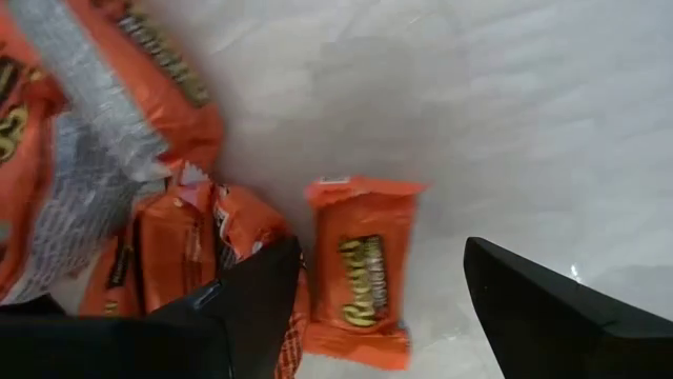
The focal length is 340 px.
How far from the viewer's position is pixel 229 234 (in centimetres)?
9.5

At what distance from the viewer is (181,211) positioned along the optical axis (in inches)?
3.68

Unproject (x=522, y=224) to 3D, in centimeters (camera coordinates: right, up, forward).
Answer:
(6.4, -1.1, 11.9)

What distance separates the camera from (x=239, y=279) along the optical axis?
74 mm

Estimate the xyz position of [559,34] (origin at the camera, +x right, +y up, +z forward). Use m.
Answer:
(0.065, 0.047, 0.100)

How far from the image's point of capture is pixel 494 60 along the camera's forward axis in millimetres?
103

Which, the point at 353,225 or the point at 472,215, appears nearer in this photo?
the point at 353,225

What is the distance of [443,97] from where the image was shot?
0.107m

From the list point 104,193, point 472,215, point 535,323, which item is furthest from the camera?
point 472,215

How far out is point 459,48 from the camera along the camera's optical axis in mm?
103

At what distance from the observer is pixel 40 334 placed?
35 millimetres

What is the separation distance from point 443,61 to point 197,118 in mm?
74

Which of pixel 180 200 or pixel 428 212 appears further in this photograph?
pixel 428 212

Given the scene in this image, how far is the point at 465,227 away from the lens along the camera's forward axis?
121 mm

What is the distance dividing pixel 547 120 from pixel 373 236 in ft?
0.221

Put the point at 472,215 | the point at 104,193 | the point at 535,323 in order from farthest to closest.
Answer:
the point at 472,215
the point at 104,193
the point at 535,323

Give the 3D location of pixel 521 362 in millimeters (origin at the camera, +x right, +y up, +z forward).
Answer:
(40, -38, 75)

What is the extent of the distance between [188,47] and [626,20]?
0.131 meters

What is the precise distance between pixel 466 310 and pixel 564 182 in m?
0.058

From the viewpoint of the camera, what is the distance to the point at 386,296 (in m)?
0.104

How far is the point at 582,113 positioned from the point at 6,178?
0.161m

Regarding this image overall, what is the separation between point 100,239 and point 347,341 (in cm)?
7.9

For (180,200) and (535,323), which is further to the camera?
(180,200)
